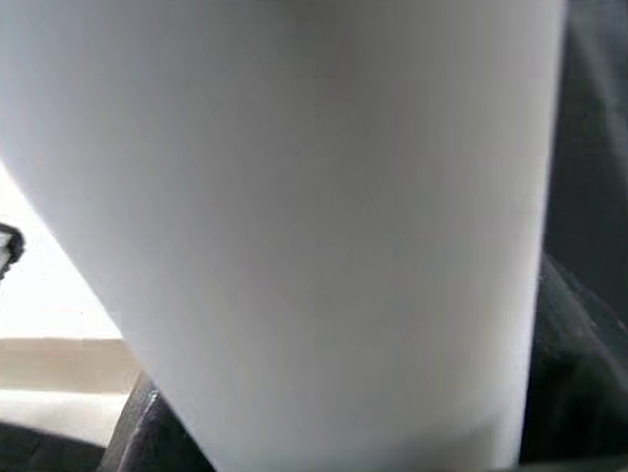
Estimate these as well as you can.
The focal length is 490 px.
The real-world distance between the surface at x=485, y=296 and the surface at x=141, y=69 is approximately 4.5 centimeters.
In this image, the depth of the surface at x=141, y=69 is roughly 4.1 centimeters.
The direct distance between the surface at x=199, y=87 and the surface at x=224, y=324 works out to 2.7 centimeters.
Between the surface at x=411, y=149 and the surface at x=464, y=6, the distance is 1.3 centimeters.
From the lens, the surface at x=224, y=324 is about 5.6 centimeters away.
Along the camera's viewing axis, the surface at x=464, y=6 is 4.1 centimeters out.
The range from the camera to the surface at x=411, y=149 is 4.5 centimeters.
